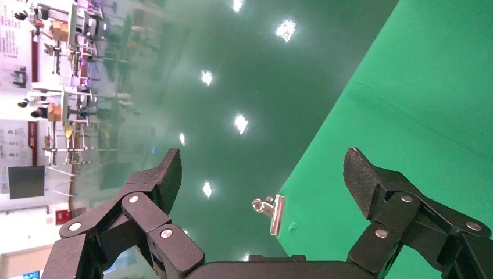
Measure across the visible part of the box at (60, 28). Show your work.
Physical size ≈ 30.4 cm
Endpoints: (60, 21), (60, 40)
Apparent size = 40 − 21 = 19 px
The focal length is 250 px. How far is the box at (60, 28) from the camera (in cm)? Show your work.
Distance = focal length × physical size ÷ apparent size = 250 × 30.4 ÷ 19 = 400.0 cm
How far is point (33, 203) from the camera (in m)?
4.38
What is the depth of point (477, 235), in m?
0.09
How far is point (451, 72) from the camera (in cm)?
26.5
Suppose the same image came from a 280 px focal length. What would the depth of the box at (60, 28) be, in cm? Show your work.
Distance = focal length × physical size ÷ apparent size = 280 × 30.4 ÷ 19 = 448.0 cm
